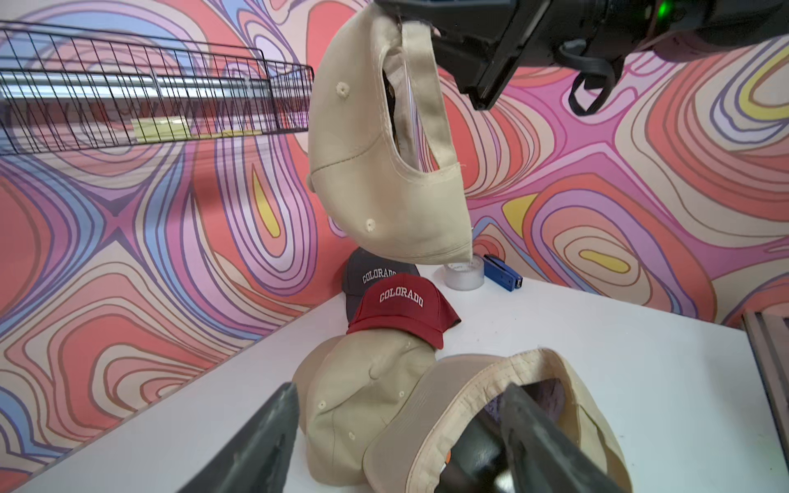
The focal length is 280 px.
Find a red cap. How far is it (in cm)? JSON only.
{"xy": [404, 303], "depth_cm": 48.5}
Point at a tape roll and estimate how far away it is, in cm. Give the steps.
Pixel: (464, 278)
Edges: (445, 274), (483, 271)
Apparent span = sqrt((483 - 445)^2 + (274 - 271)^2) = 38 px
Actual span: about 9.0 cm
Distance = focal length * actual span / apparent span = 280 * 9.0 / 38 = 66.3 cm
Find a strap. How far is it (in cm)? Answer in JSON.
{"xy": [417, 45], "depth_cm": 16.4}
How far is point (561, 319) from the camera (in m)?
0.524
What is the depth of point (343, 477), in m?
0.311
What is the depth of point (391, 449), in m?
0.311
